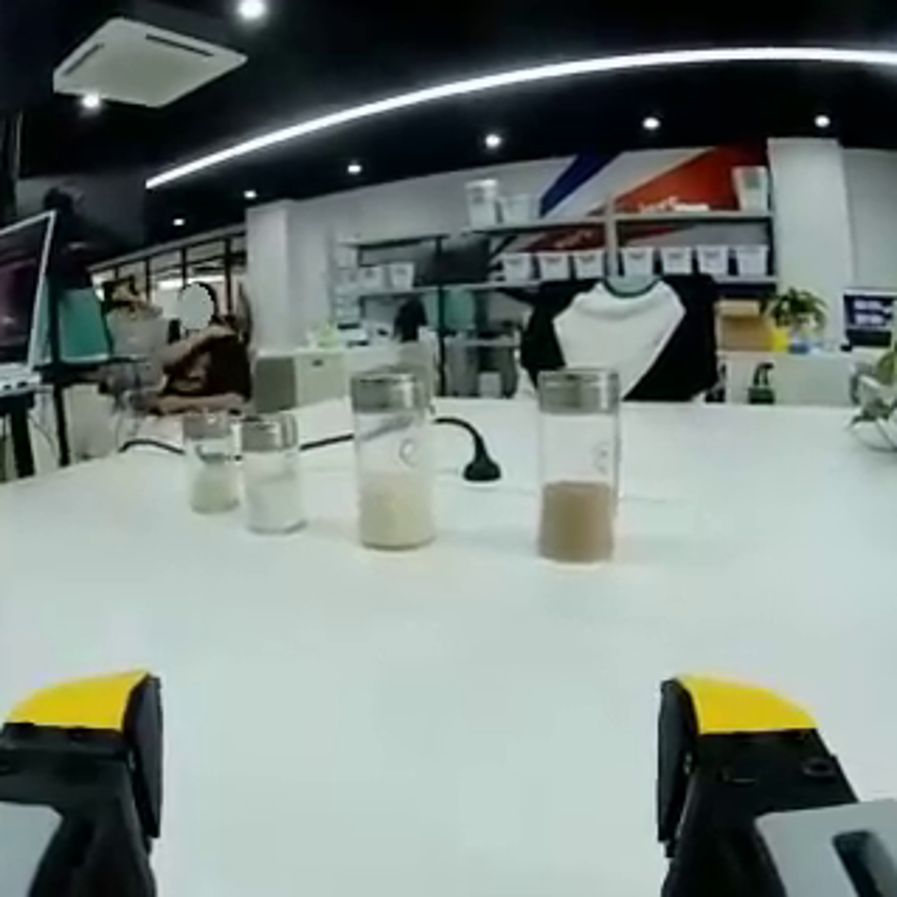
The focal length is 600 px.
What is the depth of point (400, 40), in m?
3.375
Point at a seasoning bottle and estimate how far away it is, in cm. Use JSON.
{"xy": [395, 462], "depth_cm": 40.2}
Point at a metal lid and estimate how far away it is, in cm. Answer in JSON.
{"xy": [575, 389], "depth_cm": 35.7}
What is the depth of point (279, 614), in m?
0.321
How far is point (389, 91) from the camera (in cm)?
411.8
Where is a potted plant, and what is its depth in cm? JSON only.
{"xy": [799, 313], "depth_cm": 251.0}
